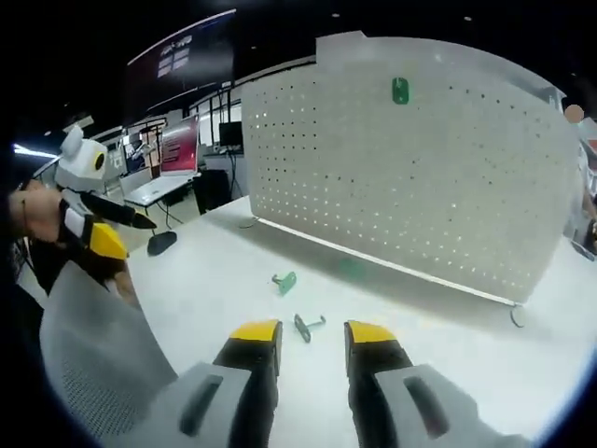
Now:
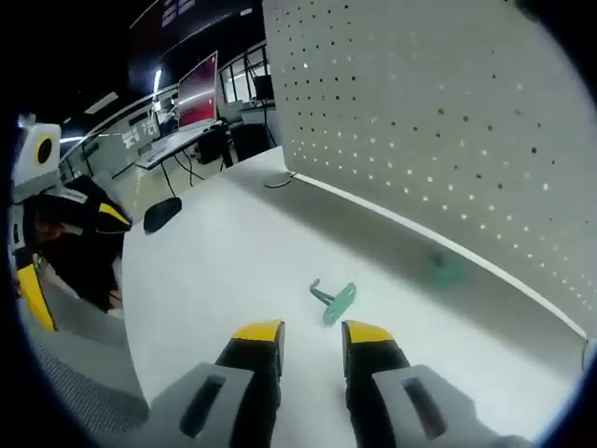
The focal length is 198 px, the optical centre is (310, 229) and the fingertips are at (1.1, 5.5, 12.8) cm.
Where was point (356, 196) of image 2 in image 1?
[309, 235]
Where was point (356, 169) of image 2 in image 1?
[311, 216]
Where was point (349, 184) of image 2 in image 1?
[300, 225]
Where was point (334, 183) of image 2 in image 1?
[291, 226]
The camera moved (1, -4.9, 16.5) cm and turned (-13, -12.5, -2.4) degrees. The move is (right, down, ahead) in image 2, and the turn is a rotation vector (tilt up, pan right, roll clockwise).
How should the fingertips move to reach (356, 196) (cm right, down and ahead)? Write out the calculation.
Match in image 1: (309, 235)
Lens distortion: too large to triangulate
Estimated depth ≈ 28.3 cm
Right of the camera ≈ 6.8 cm
Down from the camera ≈ -4.9 cm
Offset = (right, down, depth) - fingertips = (6.8, -4.9, 28.3) - (1.1, 5.5, 12.8) = (5.7, -10.4, 15.5) cm
Would closing now pinch that exact spot? no
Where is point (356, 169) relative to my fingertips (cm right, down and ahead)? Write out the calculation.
Match in image 1: (311, 216)
Lens distortion: too large to triangulate
Estimated depth ≈ 25.5 cm
Right of the camera ≈ 6.3 cm
Down from the camera ≈ -8.2 cm
Offset = (right, down, depth) - fingertips = (6.3, -8.2, 25.5) - (1.1, 5.5, 12.8) = (5.2, -13.7, 12.7) cm
Would closing now pinch that exact spot? no
